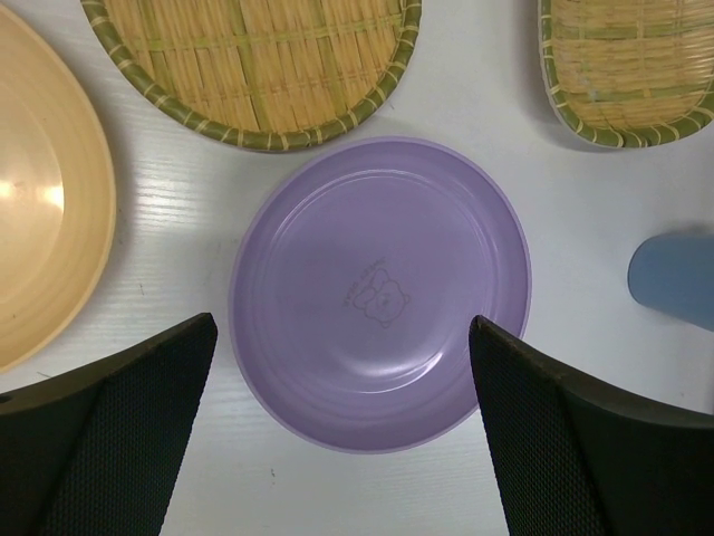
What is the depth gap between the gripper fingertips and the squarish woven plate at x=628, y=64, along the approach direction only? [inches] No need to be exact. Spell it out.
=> nine inches
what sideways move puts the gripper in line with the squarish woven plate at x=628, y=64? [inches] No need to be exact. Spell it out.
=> eight inches to the right
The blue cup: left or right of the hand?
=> right
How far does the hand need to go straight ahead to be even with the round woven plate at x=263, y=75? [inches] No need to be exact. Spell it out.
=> six inches
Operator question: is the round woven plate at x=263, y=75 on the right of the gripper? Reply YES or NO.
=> NO
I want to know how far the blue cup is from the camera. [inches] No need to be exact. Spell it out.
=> thirteen inches
